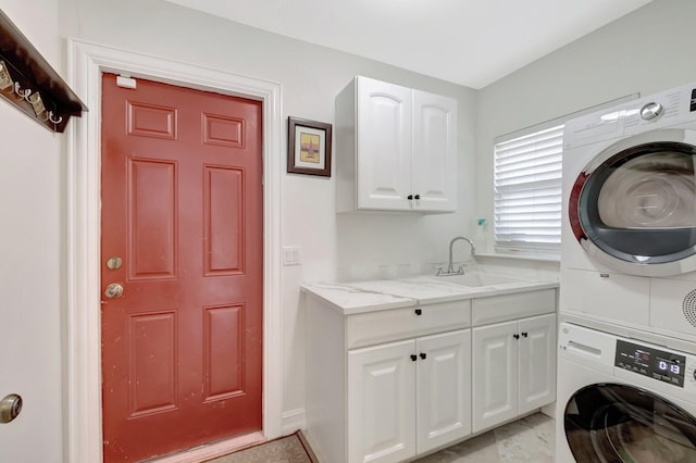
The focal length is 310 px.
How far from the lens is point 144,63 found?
153cm

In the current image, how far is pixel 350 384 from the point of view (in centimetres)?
138

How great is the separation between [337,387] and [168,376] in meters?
0.94

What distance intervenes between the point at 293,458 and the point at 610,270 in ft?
5.76

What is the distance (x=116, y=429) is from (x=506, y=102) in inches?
128

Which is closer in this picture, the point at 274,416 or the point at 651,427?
the point at 651,427

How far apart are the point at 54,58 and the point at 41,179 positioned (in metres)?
0.59

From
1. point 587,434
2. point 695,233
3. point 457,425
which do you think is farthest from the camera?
point 457,425

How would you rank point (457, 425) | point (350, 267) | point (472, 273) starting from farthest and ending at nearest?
point (472, 273)
point (350, 267)
point (457, 425)

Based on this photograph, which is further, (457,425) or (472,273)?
(472,273)

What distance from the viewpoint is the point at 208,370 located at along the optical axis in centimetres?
173

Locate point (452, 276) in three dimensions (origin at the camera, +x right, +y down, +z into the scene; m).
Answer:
(0.80, 0.34, 2.34)

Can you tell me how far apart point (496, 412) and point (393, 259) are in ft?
3.58

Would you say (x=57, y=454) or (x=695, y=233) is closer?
(x=695, y=233)

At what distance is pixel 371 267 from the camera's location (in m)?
2.14

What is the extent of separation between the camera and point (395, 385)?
147cm

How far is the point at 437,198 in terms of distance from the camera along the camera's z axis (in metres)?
2.01

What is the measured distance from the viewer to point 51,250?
4.26 feet

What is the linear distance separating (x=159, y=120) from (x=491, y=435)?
2.61 metres

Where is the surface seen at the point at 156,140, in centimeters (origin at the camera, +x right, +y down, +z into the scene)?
(-100, -47, 161)

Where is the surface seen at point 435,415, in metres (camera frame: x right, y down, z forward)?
(0.45, 0.94, 1.58)

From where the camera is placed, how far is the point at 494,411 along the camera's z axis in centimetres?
176

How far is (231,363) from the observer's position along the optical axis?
1.79 meters
